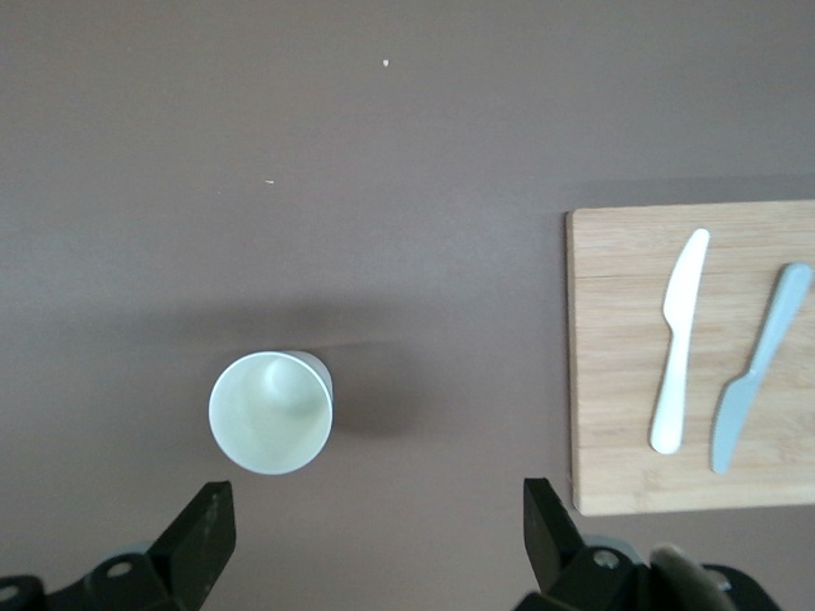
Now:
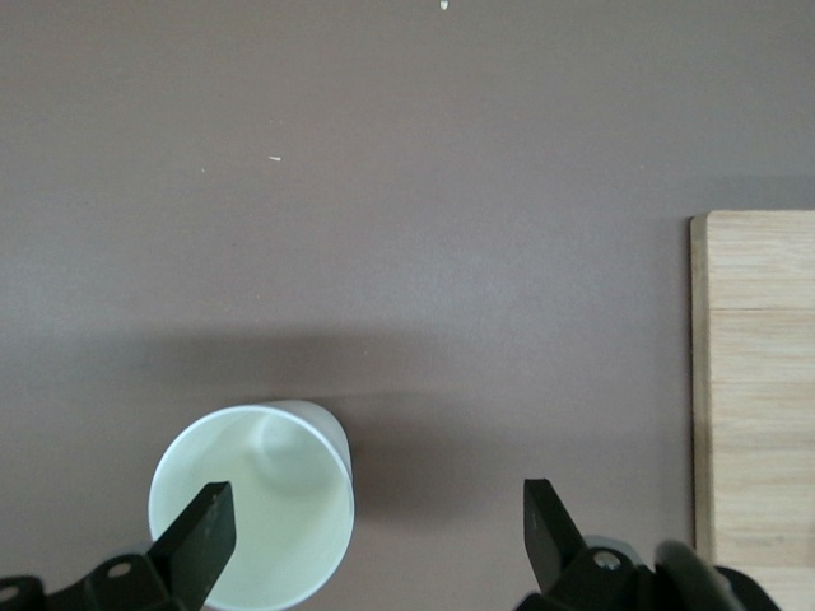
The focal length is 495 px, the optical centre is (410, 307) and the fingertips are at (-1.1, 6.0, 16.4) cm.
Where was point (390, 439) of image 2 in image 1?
[359, 374]
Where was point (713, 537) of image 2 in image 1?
[578, 430]
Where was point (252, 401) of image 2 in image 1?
[266, 350]
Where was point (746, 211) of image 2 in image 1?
[600, 209]
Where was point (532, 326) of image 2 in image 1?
[456, 293]
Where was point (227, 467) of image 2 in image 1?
[251, 396]
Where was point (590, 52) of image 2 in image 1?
[492, 96]
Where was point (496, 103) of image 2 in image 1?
[426, 135]
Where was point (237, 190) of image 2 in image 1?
[244, 205]
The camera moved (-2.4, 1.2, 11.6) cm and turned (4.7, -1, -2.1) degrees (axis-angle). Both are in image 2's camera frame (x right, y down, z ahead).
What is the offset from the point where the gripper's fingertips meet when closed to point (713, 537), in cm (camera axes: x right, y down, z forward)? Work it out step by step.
Match in image 1: (578, 430)
Lens distortion: small
Corrected for the turn = (578, 430) rotated by (-4.7, 1, 2.1) degrees = (586, 482)
Parallax in x = 586 - 713 = -127 px
Pixels from centre = 586 - 410 = 176 px
Depth = (focal length * move right - pixels from centre * move ahead) / parallax = (495 * (-2.4) - 176 * 11.6) / (-127) = (-1188 - 2041.6) / (-127) = -3229.6 / (-127) = 25.4 cm
Right of the camera ≈ 15.8 cm
Down from the camera ≈ 12.0 cm
From the fingertips = (right, down, depth) - fingertips = (15.8, 12.0, 25.4) - (-1.1, 6.0, 16.4) = (16.9, 6.0, 9.0) cm
Between the fingers? no
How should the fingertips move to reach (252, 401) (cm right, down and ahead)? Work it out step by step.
Match in image 1: (266, 350)
Lens distortion: small, but the shift is too small to rely on once the turn is undone
Depth ≈ 26.1 cm
Right of the camera = (x - centre x) * depth / focal length = (252 - 410) * 26.1 / 495 = -8.3 cm
Down from the camera = (y - centre y) * depth / focal length = (401 - 307) * 26.1 / 495 = 5.0 cm
From the fingertips = (right, down, depth) - fingertips = (-8.3, 5.0, 26.1) - (-1.1, 6.0, 16.4) = (-7.2, -1.0, 9.7) cm
Between the fingers? no
